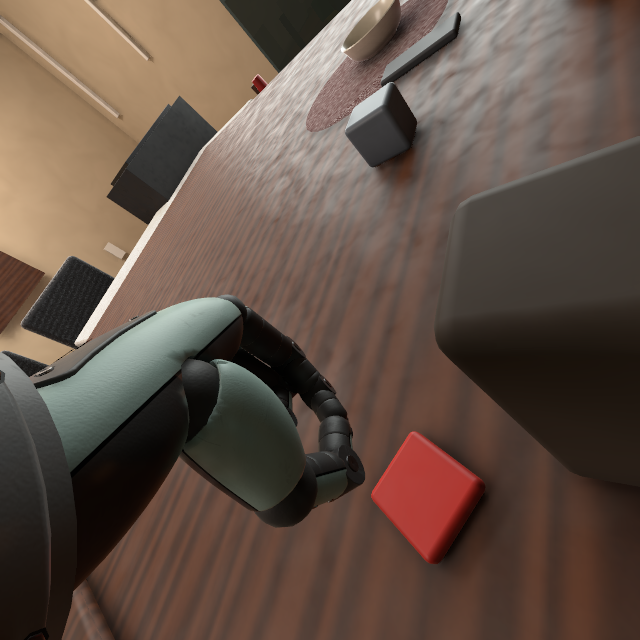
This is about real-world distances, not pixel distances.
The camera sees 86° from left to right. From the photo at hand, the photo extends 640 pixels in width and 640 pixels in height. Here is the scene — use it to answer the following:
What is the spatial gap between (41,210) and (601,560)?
15.379 ft

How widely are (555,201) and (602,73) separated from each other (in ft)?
0.978

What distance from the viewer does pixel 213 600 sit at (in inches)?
10.44

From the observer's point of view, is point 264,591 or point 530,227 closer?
point 530,227

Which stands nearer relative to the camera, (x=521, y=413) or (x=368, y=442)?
(x=521, y=413)

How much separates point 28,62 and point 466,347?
5.408m

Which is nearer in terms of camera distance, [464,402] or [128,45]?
[464,402]

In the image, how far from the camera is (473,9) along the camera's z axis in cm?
45.9

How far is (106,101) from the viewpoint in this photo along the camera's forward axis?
12.574 ft

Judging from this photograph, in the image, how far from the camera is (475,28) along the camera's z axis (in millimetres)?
429

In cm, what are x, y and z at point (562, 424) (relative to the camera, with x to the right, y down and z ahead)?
(6.9, 3.0, 9.6)

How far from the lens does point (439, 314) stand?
8.1 cm

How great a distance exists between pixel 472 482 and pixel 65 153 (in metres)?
4.943

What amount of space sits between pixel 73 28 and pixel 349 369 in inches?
182.85

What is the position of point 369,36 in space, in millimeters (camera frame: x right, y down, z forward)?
(86, -491, 588)

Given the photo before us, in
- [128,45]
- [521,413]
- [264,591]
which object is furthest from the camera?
[128,45]

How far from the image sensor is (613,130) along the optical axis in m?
0.230

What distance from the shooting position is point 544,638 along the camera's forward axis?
139mm

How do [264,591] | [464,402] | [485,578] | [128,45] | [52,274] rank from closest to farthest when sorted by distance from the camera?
[485,578] → [464,402] → [264,591] → [128,45] → [52,274]

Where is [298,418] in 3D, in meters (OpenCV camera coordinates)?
(-0.019, 0.087, 0.300)

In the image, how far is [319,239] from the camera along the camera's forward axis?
436mm

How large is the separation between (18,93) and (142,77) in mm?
1309

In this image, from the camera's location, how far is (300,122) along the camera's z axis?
766 millimetres
